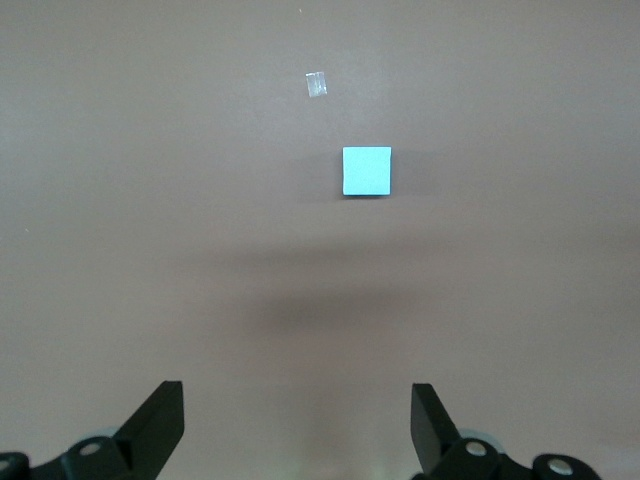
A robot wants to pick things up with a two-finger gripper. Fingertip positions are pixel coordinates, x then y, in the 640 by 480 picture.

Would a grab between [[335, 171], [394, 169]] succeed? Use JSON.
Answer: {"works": true}

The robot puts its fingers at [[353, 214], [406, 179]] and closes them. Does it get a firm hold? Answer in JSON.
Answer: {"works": false, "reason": "slips"}

